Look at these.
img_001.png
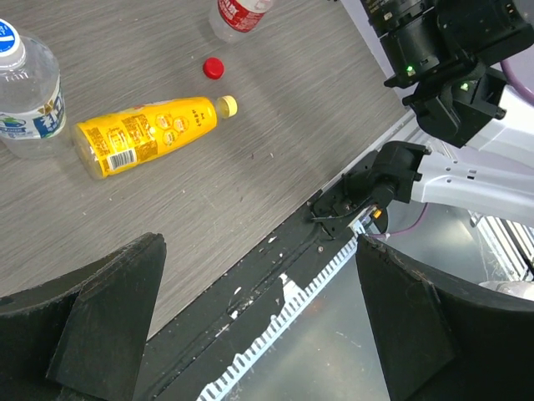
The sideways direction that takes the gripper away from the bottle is right.
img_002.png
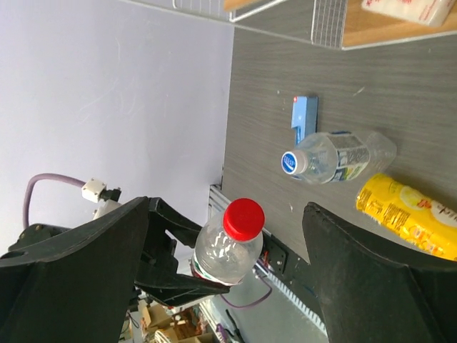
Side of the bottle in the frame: right.
